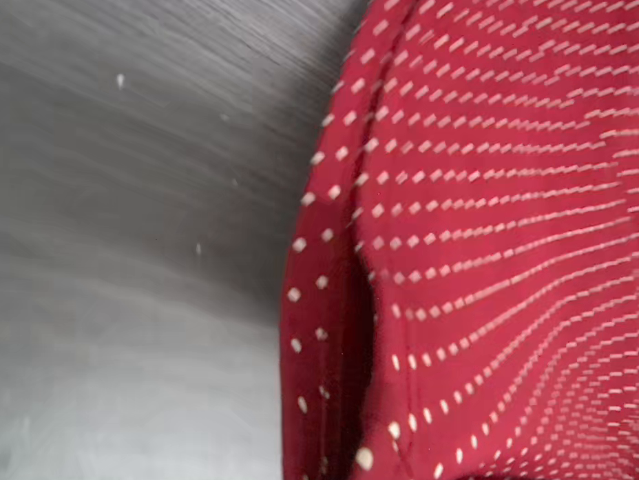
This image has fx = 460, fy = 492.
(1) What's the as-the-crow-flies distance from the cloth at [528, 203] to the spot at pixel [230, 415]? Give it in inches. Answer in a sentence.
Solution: A straight line from the cloth at [528, 203] to the spot at pixel [230, 415] would be 7.8 in long.
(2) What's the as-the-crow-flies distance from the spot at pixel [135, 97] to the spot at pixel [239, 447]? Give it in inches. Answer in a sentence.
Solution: A straight line from the spot at pixel [135, 97] to the spot at pixel [239, 447] would be 5.1 in long.
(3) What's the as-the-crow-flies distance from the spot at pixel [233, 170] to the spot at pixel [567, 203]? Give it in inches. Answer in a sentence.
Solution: A straight line from the spot at pixel [233, 170] to the spot at pixel [567, 203] would be 8.7 in long.
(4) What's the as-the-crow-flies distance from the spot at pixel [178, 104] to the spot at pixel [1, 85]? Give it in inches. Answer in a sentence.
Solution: A straight line from the spot at pixel [178, 104] to the spot at pixel [1, 85] would be 2.1 in long.
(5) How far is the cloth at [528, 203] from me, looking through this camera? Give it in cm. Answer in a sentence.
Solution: The cloth at [528, 203] has a depth from the camera of 27.0 cm.
